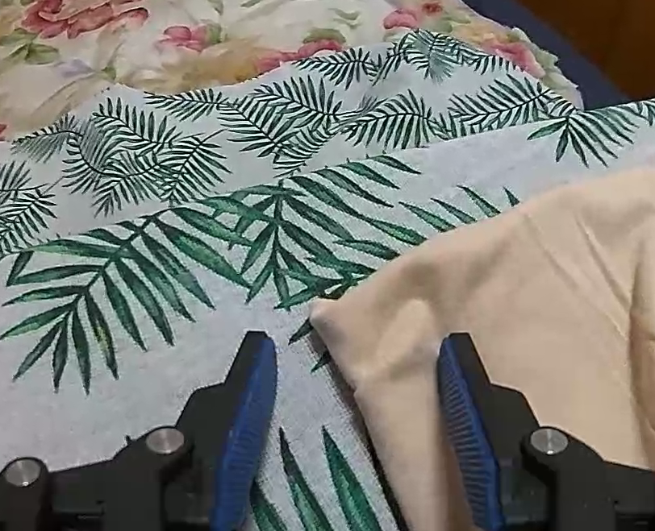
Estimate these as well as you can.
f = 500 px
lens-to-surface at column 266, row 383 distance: 11 cm
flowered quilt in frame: Yes
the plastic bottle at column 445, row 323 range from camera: Plastic bottle not found
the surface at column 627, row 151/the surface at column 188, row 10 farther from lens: The surface at column 188, row 10
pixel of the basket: Not in view
